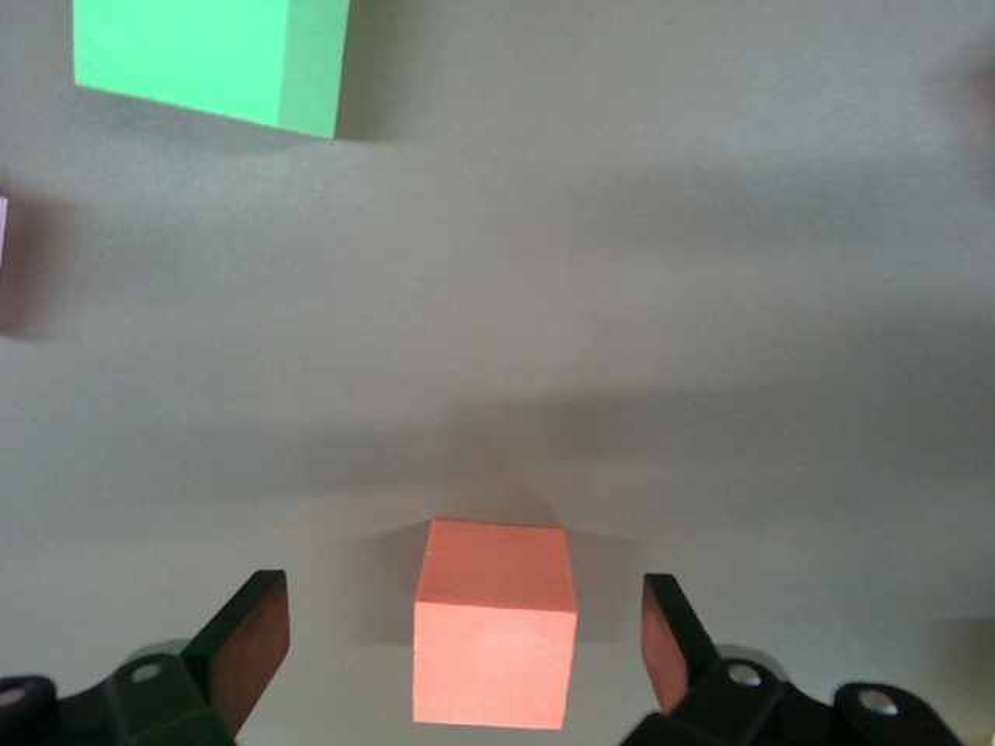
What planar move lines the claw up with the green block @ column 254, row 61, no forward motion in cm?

left: 6.2, up: 15.3

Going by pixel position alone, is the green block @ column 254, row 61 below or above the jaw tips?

above

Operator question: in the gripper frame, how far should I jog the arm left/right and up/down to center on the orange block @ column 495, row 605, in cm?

right: 0.7, down: 3.0

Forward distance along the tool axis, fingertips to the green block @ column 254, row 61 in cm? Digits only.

2.2

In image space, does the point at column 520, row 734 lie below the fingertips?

yes

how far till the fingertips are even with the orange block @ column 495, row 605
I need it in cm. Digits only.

6.5

